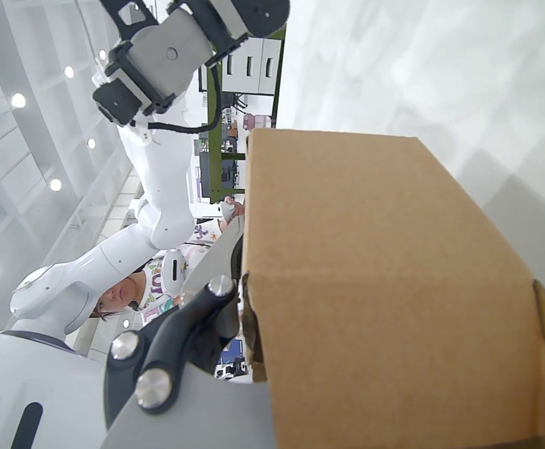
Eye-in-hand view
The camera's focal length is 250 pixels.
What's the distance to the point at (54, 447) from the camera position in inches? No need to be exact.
Its depth is about 12 in.
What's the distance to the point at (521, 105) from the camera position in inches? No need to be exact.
Its depth is about 4 in.
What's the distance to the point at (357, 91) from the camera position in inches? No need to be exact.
Its depth is about 9 in.
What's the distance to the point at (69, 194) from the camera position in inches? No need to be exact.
Its depth is about 182 in.
